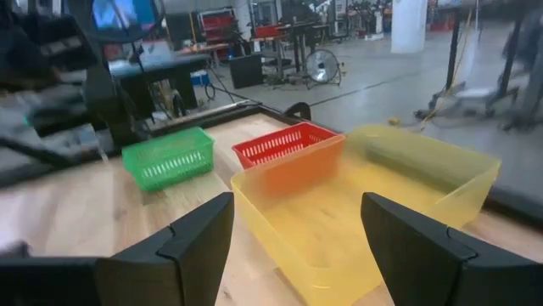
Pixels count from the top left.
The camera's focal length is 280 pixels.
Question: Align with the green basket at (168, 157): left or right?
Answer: left

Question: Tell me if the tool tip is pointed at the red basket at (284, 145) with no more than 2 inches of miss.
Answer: Nope.

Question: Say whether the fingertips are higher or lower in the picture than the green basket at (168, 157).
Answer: Lower.

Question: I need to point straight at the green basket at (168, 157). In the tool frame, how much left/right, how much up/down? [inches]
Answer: left: 7.3; down: 4.3

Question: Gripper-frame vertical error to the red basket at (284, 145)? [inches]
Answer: down: 4.1

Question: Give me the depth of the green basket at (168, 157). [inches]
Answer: 18.1

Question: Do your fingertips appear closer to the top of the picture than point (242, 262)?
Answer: Yep.

